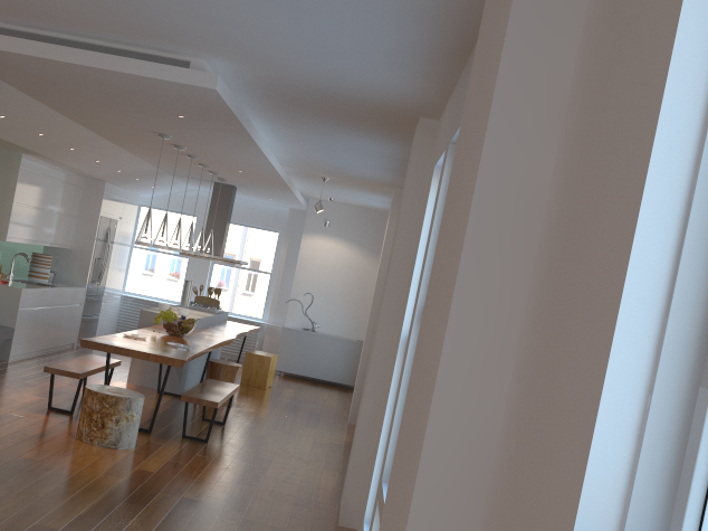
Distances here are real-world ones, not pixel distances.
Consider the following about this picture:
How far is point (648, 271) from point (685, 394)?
140 millimetres

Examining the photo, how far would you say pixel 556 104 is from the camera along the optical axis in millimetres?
1749

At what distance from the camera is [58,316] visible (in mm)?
12092

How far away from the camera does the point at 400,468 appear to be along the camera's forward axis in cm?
215

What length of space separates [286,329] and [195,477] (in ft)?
25.5

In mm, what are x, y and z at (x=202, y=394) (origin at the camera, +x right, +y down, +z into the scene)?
(-1302, 1106, 8423)

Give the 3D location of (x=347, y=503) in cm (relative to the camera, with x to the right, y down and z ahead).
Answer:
(-4, 155, 644)

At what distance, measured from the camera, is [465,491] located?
1737mm

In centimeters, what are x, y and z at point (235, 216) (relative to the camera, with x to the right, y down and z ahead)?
(-189, -78, 1568)

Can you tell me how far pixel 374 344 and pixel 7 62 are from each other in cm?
296

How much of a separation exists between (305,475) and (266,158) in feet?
9.49

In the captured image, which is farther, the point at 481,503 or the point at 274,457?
the point at 274,457

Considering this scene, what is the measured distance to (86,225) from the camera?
43.0 ft

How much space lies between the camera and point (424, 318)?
233 centimetres

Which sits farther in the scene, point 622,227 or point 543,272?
point 543,272

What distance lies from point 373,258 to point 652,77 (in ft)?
45.7

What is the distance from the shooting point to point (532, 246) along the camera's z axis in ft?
5.72

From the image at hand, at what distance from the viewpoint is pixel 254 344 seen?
15.6 metres

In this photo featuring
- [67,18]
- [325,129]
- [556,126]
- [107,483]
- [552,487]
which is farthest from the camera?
[325,129]

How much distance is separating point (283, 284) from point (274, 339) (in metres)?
0.88

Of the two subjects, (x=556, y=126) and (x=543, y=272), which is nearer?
(x=543, y=272)

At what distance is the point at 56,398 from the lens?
891 cm

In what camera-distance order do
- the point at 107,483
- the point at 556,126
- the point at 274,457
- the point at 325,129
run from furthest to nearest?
the point at 274,457
the point at 325,129
the point at 107,483
the point at 556,126
